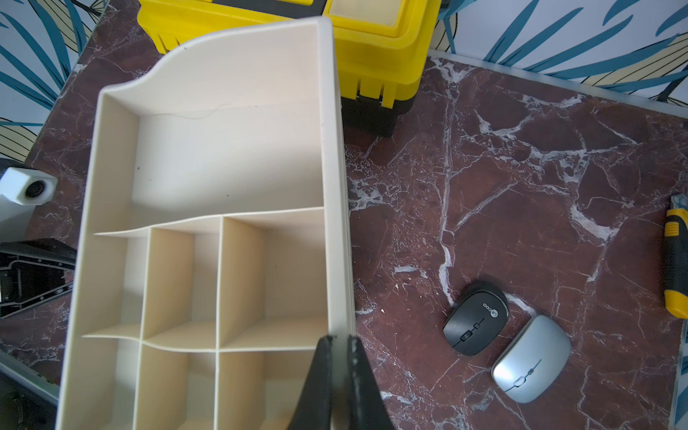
The black mouse stays put; if you carried the beige organiser near <240, 158> there, would you move it right or left across the image? -> right
In the image, should the beige organiser near <240, 158> move up or down to reach the black mouse? -> down
Against the beige organiser near <240, 158>, is the mice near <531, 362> positioned right or left in this shot? -> right
Depth from the camera, the beige organiser near <240, 158> as reference: is the mice farther or closer? -> farther
For a robot that picked up the mice, which way would it carry it to reach the yellow toolbox near <383, 30>, left or right in the frame? -> left
The direction from the beige organiser near <240, 158> to the mice in the image: down or up? -> down
Is the black mouse a place that the beige organiser near <240, 158> reaches by moving closer to the camera or farther from the camera? -> farther
